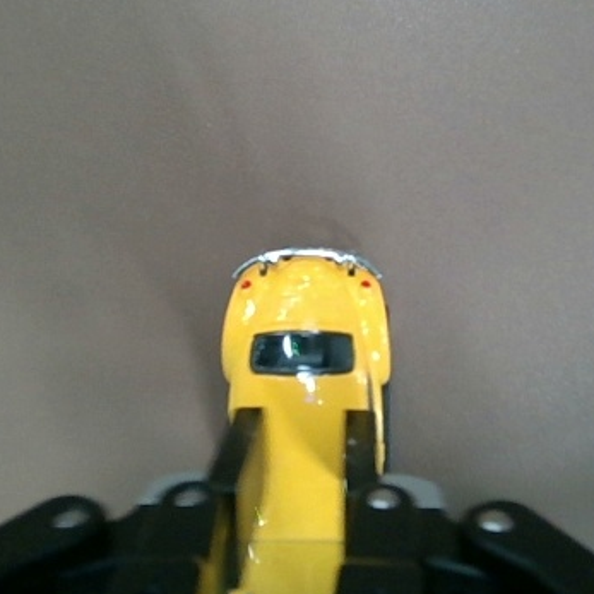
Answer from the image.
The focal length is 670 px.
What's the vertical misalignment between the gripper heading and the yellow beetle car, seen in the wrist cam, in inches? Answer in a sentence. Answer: That's 1.0 inches up, gripper frame.
